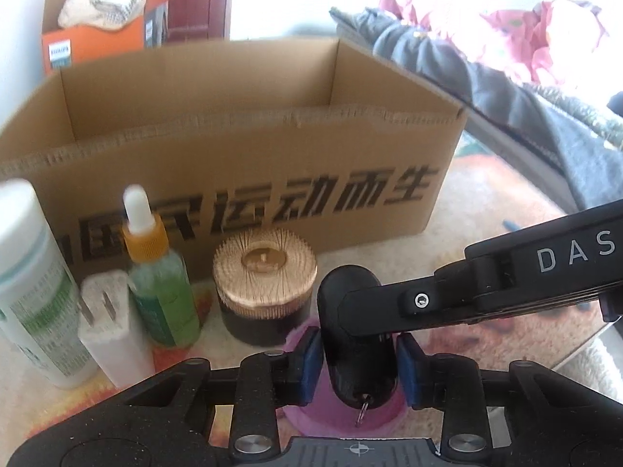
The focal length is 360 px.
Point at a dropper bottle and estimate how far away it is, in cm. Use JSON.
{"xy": [159, 283], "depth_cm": 14.9}
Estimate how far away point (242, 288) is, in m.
0.168
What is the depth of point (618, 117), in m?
0.453
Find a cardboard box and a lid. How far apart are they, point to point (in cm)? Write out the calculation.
Cardboard box: at (315, 137), depth: about 18.0 cm
Lid: at (264, 272), depth: about 17.7 cm
Gap in the image plane: about 7.4 cm
Depth gap = 18.0 - 17.7 = 0.3 cm
Total distance = sqrt(gap in the image plane^2 + depth gap^2) = sqrt(7.4^2 + 0.3^2) = 7.4 cm
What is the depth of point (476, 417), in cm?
7.0
